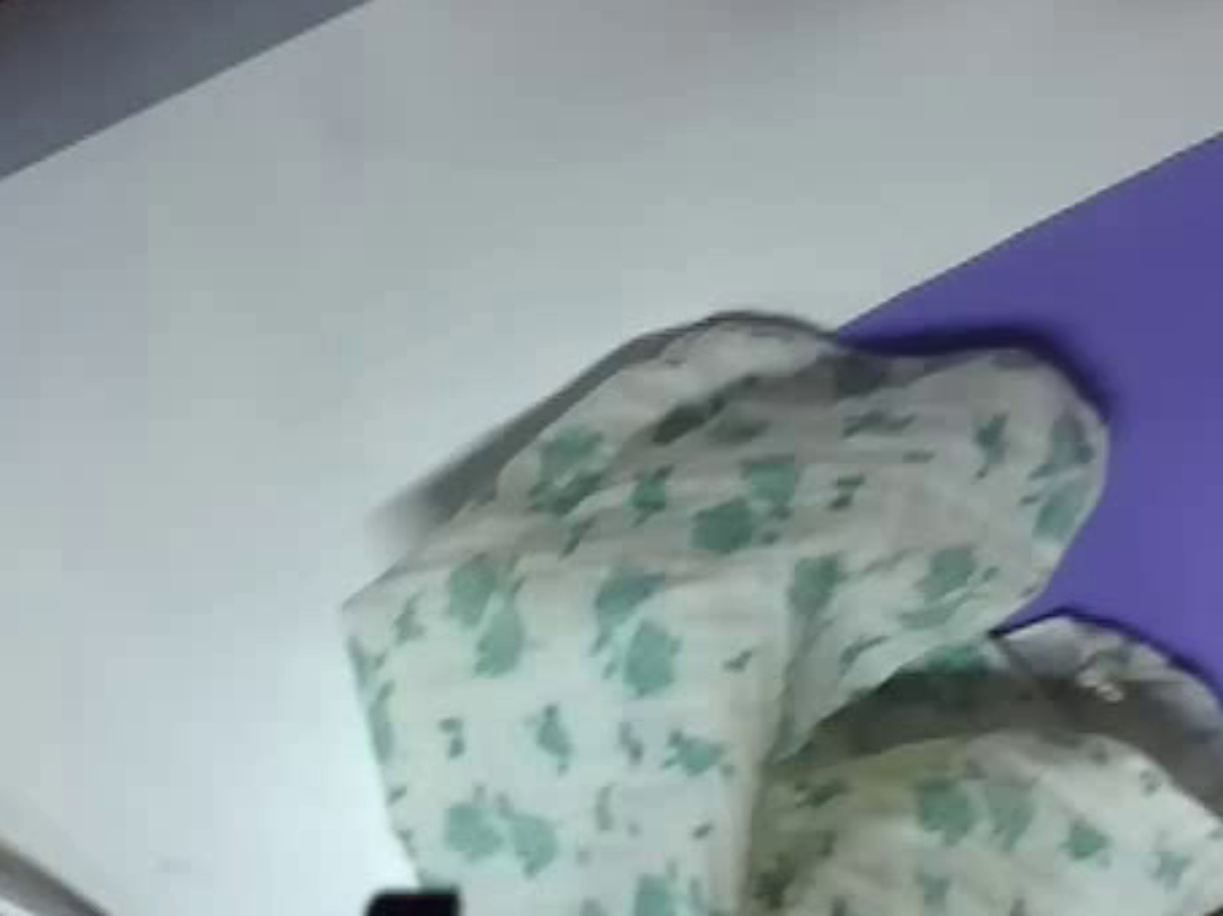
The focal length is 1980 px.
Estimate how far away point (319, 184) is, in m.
0.428
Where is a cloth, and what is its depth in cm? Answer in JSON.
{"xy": [820, 828], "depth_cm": 39.9}
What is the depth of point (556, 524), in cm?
39.7
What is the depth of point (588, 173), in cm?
41.8
